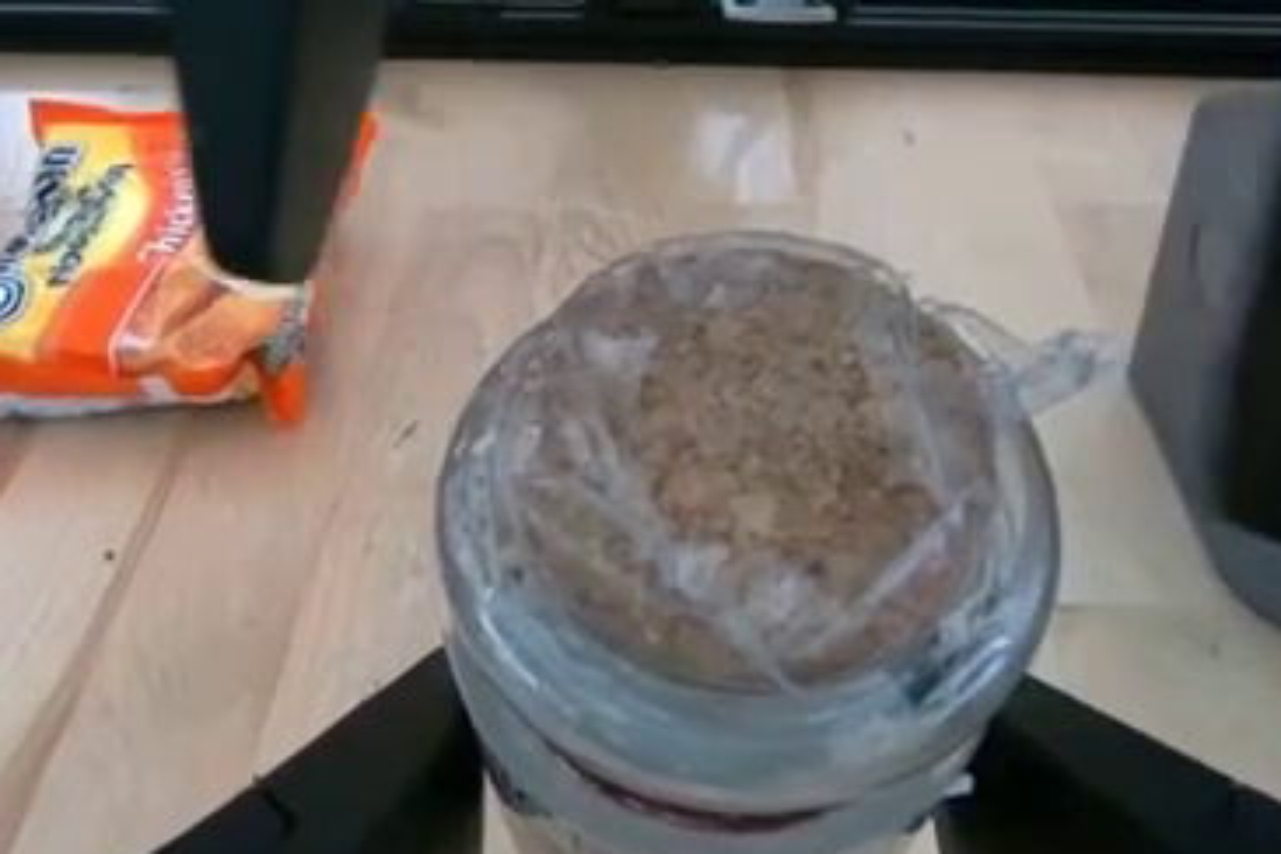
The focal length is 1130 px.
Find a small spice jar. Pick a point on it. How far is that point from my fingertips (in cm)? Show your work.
Where the fingertips would meet: pixel (700, 687), depth ≈ 10.9 cm
Small spice jar: pixel (750, 519), depth ≈ 6.2 cm
Forward = object depth - fingertip depth = 6.2 - 10.9 = -4.7 cm
Right of the fingertips ≈ -0.2 cm
Down from the fingertips ≈ -1.7 cm
Straight-line distance = √(forward² + right² + down²) = √((-4.7)² + (-0.2)² + (-1.7)²) = 5.0 cm
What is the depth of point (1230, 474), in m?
0.072
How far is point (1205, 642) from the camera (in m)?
0.276
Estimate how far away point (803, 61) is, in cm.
50.0
